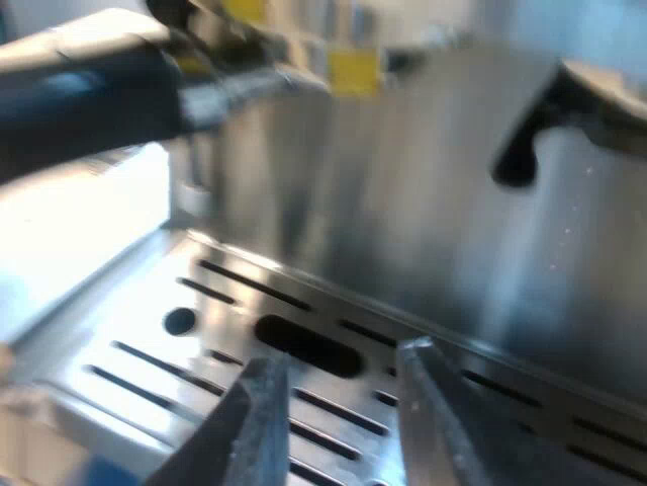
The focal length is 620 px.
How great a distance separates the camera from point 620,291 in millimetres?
249

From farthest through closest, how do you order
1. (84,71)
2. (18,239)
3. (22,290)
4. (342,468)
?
(18,239) → (22,290) → (342,468) → (84,71)

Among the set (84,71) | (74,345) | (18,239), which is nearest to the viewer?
(84,71)

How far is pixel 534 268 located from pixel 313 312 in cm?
10.2

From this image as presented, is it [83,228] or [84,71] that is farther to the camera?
[83,228]

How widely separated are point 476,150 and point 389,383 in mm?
104

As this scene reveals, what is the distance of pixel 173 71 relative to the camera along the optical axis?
20.8 cm

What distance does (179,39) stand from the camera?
8.61 inches

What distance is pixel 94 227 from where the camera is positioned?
1.086 ft

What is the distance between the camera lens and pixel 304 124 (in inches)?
10.43

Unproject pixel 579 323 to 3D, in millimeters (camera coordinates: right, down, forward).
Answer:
(105, 29, 264)

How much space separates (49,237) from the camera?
321mm

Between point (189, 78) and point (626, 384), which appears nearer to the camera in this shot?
point (189, 78)

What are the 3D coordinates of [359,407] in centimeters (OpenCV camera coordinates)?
(1.1, 6.3, 25.5)

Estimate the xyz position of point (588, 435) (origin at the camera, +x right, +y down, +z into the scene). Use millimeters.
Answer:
(106, 75, 258)

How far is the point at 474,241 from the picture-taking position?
0.263 metres

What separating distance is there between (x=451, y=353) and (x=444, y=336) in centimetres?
1.1

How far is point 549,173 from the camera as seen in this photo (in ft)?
0.769

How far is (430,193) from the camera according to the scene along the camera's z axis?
0.259 meters

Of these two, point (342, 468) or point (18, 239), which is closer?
point (342, 468)

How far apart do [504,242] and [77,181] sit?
0.323 metres

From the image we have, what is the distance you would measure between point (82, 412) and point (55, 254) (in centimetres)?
10.4

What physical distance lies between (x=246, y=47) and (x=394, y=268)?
0.120m
